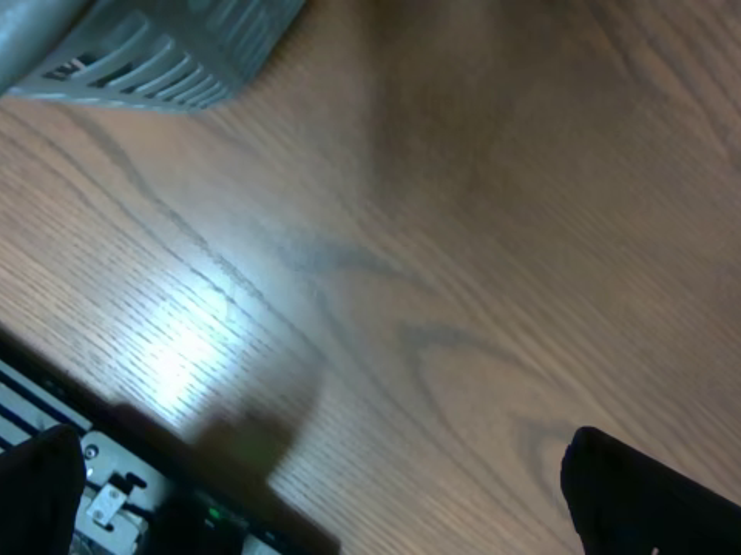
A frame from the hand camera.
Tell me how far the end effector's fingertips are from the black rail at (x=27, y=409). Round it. The black rail at (x=27, y=409) sits 0.32 meters from the gripper's fingertips.
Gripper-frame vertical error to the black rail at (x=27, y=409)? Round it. The up/down offset of the black rail at (x=27, y=409) from the tool axis, in the tool frame, is 0.16 meters down.
